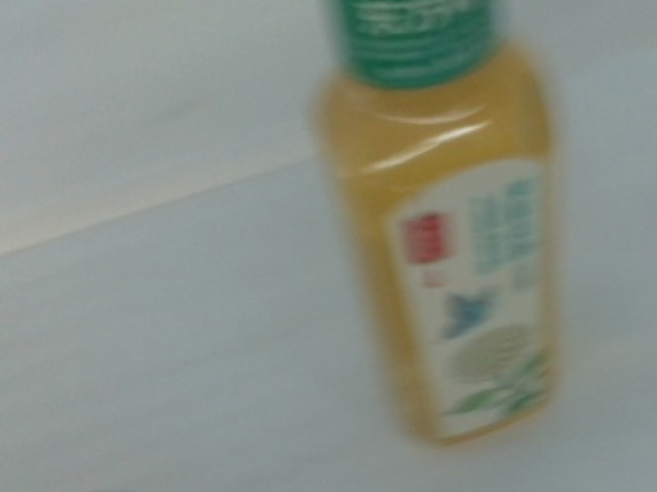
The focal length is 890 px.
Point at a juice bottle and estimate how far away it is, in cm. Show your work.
Position in the image: (438, 228)
Edge pixels: (343, 207), (551, 202)
Apparent size = √((551 - 343)² + (207 - 202)²) = 208 px
Physical size ≈ 5.6 cm
Depth = focal length · physical size / apparent size = 890 · 5.6 / 208 = 24.0 cm
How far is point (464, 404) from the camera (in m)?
0.302
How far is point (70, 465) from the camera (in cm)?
36.0
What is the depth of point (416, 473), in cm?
33.5
